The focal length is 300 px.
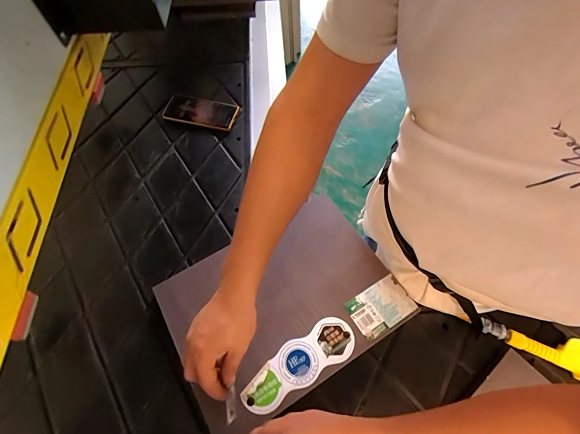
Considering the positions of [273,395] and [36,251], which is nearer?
[36,251]

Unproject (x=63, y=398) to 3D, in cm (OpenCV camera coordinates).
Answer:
(-33.1, 26.5, 44.1)

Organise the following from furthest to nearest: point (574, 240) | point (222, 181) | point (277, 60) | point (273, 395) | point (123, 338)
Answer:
point (277, 60)
point (222, 181)
point (123, 338)
point (273, 395)
point (574, 240)

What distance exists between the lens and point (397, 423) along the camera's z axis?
1.022 feet

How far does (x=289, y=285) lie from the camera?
49.6 cm

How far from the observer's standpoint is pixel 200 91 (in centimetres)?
84.3

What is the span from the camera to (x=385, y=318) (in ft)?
1.533

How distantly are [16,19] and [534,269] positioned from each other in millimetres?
520

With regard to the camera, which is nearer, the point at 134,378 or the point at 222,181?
the point at 134,378

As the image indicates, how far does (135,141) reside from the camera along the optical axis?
673mm

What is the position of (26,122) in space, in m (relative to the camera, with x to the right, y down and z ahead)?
(-0.279, -0.100, 0.321)

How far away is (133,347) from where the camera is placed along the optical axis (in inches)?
18.84

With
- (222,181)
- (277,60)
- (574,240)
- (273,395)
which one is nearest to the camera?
(574,240)

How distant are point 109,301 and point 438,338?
537 millimetres

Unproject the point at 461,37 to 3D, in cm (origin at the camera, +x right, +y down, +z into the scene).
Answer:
(11.9, -12.5, 21.2)

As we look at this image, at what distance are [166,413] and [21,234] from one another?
30.8cm

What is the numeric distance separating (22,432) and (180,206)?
0.406 meters

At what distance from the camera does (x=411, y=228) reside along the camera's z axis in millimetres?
365

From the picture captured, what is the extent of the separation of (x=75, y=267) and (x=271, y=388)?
39.9 cm

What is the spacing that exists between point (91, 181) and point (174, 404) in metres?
0.461

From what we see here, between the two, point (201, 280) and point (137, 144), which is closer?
point (201, 280)

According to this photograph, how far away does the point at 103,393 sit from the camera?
17.67 inches

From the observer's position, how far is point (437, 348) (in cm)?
46.4
